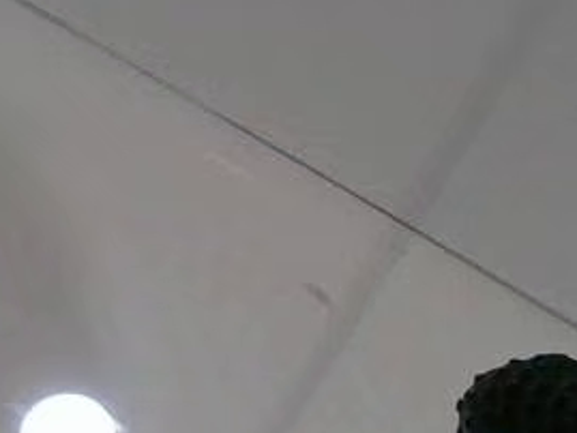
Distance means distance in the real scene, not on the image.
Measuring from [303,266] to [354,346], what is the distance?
68mm

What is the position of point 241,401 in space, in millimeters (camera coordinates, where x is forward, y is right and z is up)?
(605, -34, -131)

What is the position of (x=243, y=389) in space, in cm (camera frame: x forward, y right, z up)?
(60.7, -3.2, -12.2)

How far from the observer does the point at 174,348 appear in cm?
60.7

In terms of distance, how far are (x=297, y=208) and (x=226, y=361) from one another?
0.125 meters

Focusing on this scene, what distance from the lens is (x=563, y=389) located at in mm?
92

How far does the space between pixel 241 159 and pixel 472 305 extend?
0.650 ft

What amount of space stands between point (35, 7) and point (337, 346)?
0.349 m

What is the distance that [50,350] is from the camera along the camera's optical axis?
1.940 ft

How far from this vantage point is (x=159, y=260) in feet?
2.042

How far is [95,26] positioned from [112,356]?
0.849ft

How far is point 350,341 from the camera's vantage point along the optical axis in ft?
2.065

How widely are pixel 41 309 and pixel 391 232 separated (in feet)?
0.856

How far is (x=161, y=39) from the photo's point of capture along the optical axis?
0.678 m

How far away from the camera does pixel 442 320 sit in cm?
64.4

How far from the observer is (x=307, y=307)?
2.071 ft

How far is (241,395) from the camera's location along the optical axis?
606 mm

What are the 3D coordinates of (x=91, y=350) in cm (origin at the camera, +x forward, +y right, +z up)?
(59.7, -14.0, -9.5)
